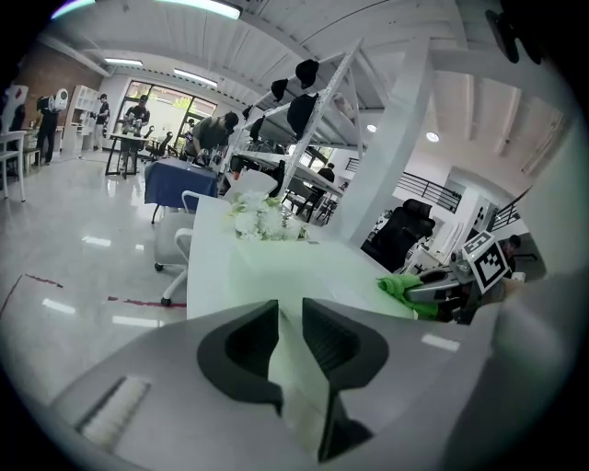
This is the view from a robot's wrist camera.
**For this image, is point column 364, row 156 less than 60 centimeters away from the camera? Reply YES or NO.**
NO.

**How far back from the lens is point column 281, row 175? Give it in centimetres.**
67.7

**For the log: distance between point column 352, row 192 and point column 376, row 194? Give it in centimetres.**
15.6

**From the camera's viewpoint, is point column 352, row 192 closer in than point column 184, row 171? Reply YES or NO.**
YES.

